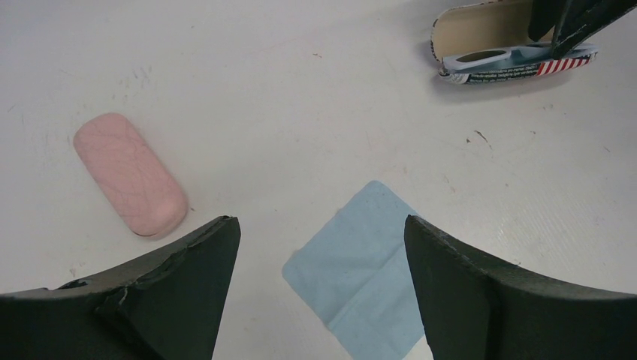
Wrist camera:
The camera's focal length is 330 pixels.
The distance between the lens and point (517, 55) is 13.4in.
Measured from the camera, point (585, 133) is 13.7in away.
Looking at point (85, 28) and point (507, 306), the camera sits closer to point (507, 306).
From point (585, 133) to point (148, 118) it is 19.5in.
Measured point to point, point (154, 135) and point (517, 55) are 16.3in apart.
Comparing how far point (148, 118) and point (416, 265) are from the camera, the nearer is point (416, 265).
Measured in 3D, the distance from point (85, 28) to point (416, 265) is 21.2in.
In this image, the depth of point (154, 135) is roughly 15.0in.
